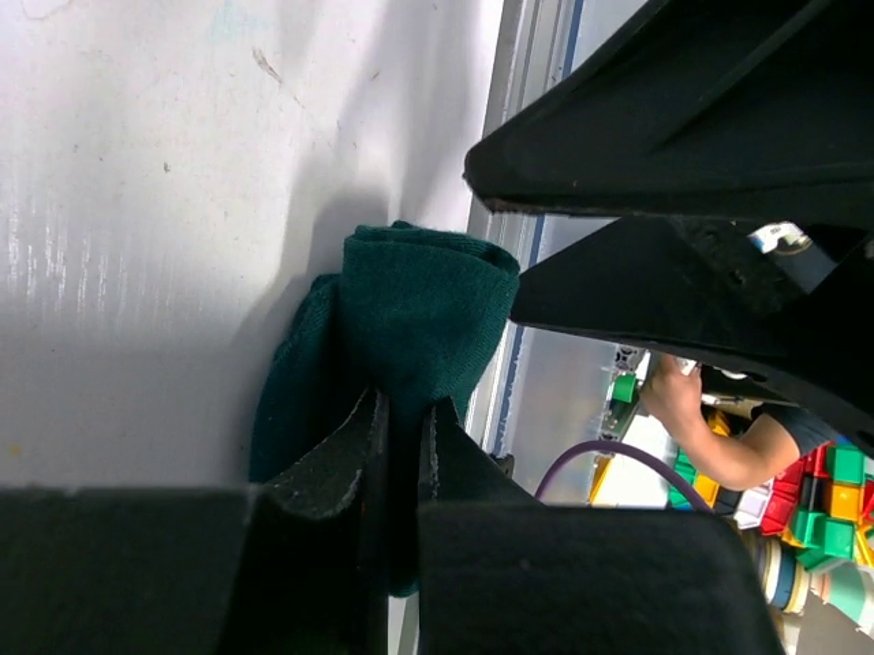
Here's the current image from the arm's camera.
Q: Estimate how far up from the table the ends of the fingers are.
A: 2.5 centimeters
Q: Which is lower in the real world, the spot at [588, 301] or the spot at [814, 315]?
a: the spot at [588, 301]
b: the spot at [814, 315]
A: a
